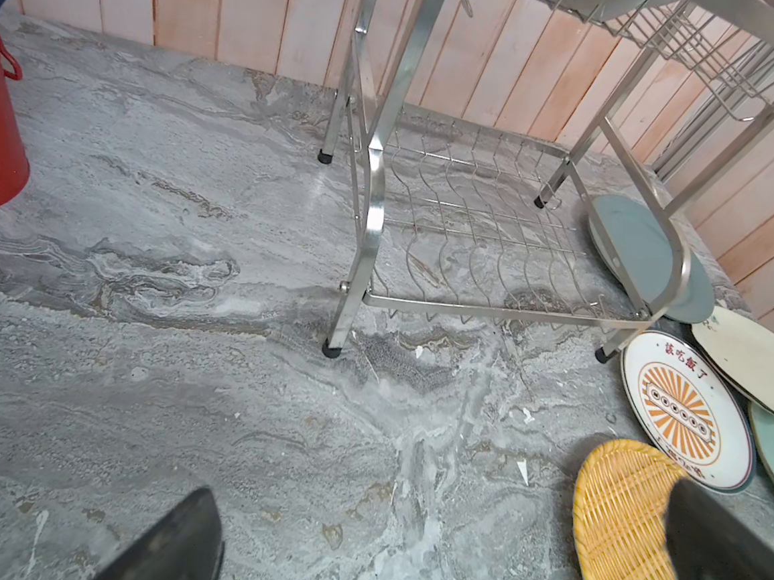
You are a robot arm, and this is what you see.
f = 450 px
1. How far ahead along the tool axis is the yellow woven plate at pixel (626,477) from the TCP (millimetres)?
220 millimetres along the approach axis.
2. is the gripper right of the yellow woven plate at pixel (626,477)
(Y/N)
N.
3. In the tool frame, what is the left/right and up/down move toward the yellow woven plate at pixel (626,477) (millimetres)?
You'd move 174 millimetres to the right and 272 millimetres down.
